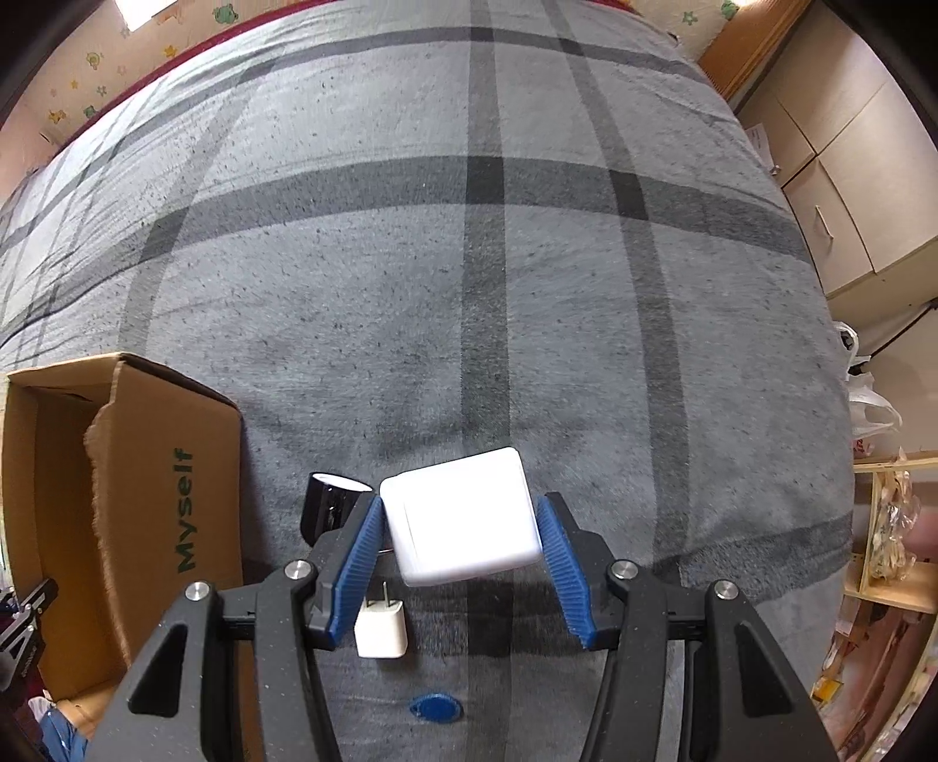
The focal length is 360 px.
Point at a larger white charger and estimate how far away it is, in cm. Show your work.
Position in the image: (461, 519)
Edges: (391, 536), (531, 503)
Span in pixels = √((531 − 391)² + (536 − 503)²) = 144 px
Actual span ≈ 4.9 cm
Depth = focal length × actual span / span in pixels = 360 × 4.9 / 144 = 12.3 cm
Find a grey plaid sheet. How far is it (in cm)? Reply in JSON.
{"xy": [425, 234], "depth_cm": 22.6}
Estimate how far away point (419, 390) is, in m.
0.210
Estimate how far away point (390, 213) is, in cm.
22.9
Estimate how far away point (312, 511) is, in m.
0.173
